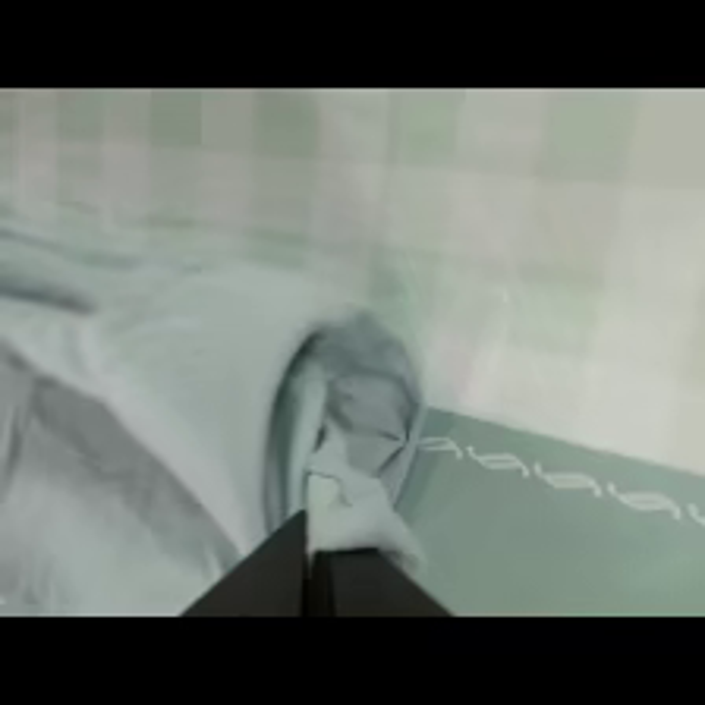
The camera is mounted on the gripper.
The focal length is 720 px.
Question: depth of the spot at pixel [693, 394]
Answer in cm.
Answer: 31.6 centimeters.

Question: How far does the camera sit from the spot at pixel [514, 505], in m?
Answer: 0.363 meters.

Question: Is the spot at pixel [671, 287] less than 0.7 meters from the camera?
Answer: Yes.

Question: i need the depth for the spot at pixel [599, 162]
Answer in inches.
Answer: 12.7 inches.

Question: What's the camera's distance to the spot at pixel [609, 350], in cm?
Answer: 33.0 centimeters.

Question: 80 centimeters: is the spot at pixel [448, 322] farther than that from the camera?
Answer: No.

